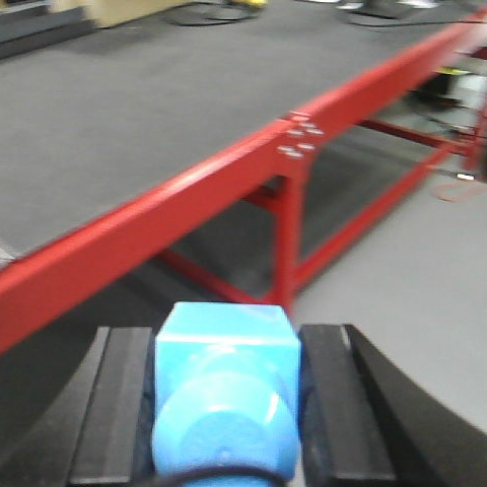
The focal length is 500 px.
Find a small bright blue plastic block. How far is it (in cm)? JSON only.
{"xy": [227, 357], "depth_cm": 10.5}
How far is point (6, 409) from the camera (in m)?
1.414
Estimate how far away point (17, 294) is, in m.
0.677
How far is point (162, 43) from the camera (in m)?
1.475
